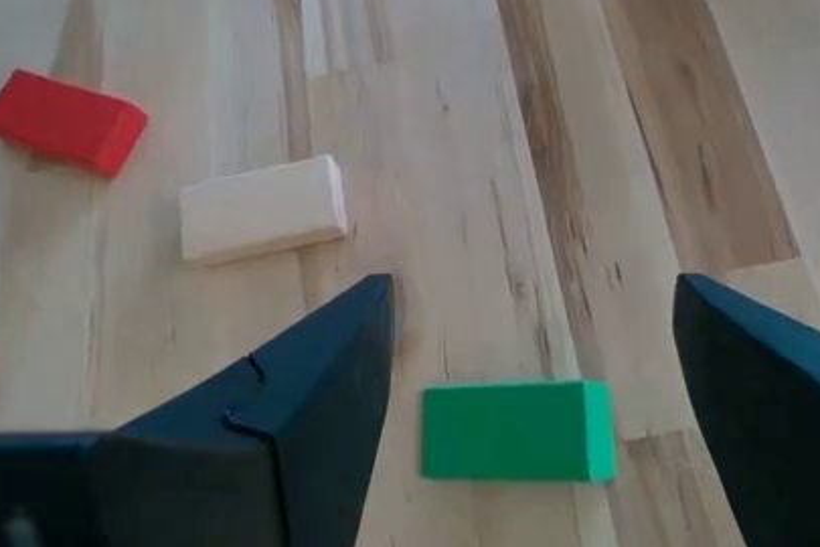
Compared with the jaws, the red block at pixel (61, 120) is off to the left.
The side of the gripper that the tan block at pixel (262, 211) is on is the left.
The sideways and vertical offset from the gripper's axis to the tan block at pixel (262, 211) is 9.5 cm to the left and 4.1 cm down.
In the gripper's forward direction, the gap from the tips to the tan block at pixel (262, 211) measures 13.5 cm.
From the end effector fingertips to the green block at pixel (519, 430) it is 11.8 cm.
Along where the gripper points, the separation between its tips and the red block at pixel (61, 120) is 16.8 cm.
